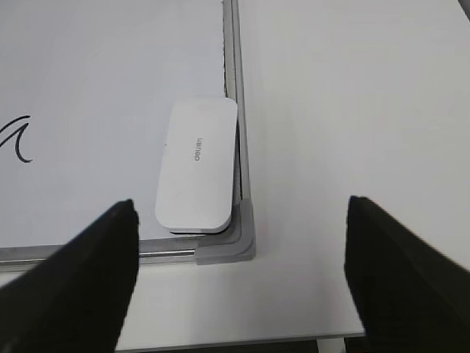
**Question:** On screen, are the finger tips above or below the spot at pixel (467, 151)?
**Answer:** below

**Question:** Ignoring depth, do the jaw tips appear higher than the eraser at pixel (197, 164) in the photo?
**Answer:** no

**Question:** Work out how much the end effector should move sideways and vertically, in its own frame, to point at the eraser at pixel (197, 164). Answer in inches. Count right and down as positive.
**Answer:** -1.3, 3.5

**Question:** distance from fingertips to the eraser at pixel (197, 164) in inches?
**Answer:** 8.9

